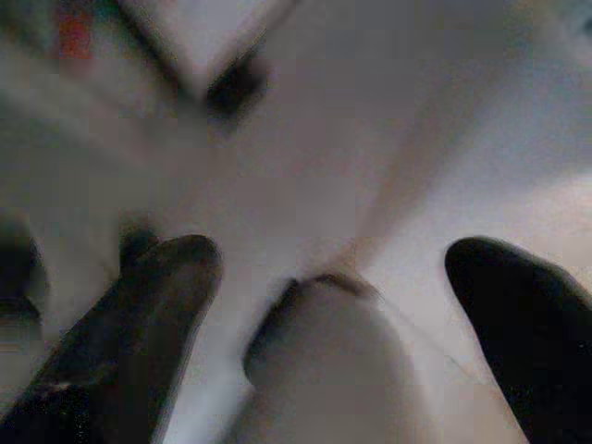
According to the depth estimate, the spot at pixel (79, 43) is four hundred seventy-eight millimetres from the camera.
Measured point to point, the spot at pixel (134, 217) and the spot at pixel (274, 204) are two hundred twenty-nine millimetres apart.
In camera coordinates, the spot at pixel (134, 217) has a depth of six hundred twelve millimetres.
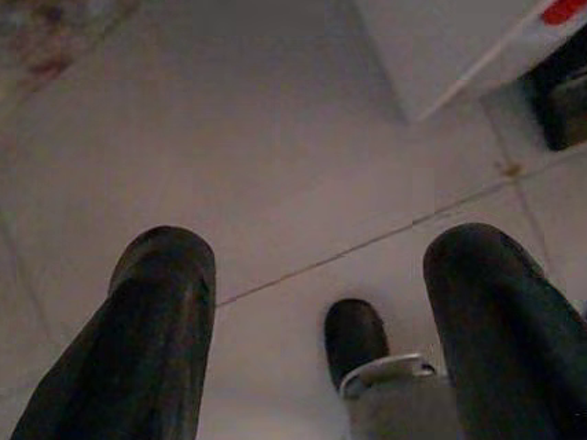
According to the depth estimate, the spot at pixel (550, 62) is five hundred forty-one millimetres from the camera.
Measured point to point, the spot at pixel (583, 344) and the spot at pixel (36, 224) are six hundred eighty-one millimetres apart.
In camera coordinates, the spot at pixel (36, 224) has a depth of six hundred fifty-six millimetres.
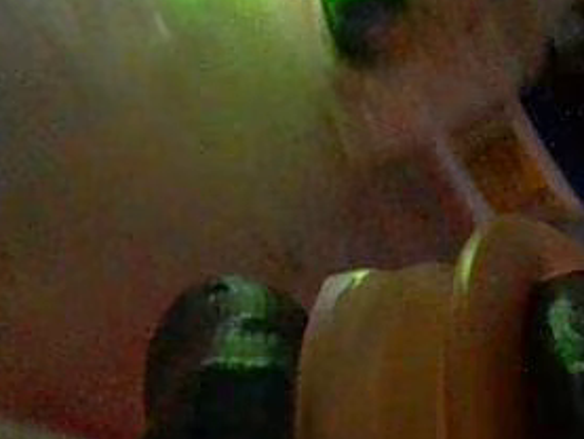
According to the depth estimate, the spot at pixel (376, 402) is seventy-seven millimetres from the camera.
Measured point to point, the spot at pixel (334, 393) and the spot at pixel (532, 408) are nineteen millimetres apart.
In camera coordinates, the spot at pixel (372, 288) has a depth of ninety-three millimetres.
